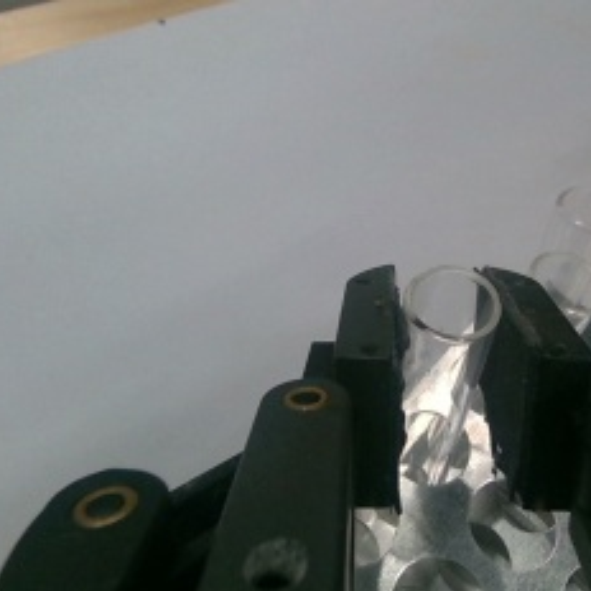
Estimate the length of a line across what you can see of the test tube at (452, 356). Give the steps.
Real span ~ 3.4 cm
Edges: (452, 268), (452, 454)
Apparent span = 454 - 268 = 186 px
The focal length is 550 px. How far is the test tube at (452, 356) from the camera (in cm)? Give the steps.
Distance from the camera = focal length * real span / apparent span = 550 * 3.4 / 186 = 10.1 cm
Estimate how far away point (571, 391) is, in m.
0.077
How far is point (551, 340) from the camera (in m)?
0.081
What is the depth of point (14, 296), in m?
0.219
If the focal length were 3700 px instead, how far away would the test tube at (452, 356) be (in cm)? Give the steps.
Distance from the camera = focal length * real span / apparent span = 3700 * 3.4 / 186 = 67.6 cm
